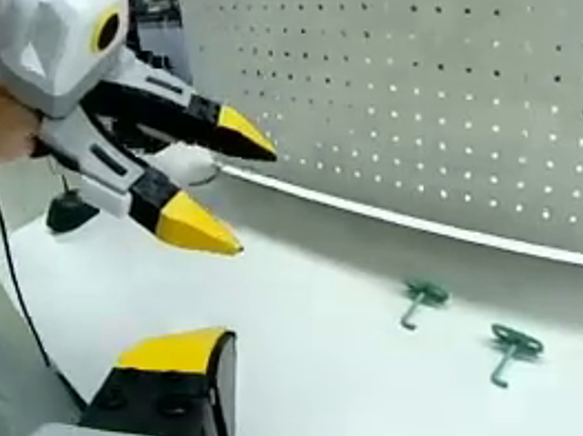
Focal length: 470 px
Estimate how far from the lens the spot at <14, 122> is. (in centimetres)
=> 24.8 cm
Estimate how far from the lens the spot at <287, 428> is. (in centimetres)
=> 31.1 cm
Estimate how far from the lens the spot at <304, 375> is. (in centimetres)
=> 35.0 cm
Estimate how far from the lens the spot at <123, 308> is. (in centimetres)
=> 44.6 cm
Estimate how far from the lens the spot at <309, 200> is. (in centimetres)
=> 56.9 cm
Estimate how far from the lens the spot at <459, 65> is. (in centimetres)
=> 35.8 cm
